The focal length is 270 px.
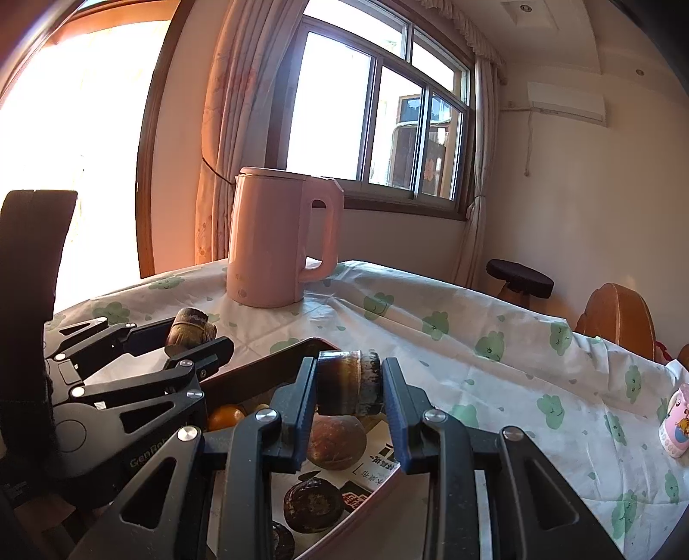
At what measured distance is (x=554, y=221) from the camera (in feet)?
5.652

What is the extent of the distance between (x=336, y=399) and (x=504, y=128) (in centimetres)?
283.3

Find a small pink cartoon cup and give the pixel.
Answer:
(678,424)

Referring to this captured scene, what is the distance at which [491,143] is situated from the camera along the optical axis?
69.08 inches

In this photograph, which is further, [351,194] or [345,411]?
[351,194]

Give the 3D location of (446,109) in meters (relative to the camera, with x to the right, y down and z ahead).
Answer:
(0.820, -1.546, 1.666)

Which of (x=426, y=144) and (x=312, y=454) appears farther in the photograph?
(x=426, y=144)

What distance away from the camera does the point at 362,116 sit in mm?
1276

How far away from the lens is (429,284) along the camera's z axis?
1.378 feet

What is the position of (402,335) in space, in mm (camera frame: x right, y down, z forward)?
(78, 54, 366)

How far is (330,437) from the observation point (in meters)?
0.160

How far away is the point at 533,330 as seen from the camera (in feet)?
1.075

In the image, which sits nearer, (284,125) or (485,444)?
(485,444)

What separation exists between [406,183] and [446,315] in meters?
1.590

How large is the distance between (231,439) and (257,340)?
268mm

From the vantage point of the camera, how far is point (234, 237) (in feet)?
1.279

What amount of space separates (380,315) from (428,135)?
1768 millimetres

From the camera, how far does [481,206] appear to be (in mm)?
1988
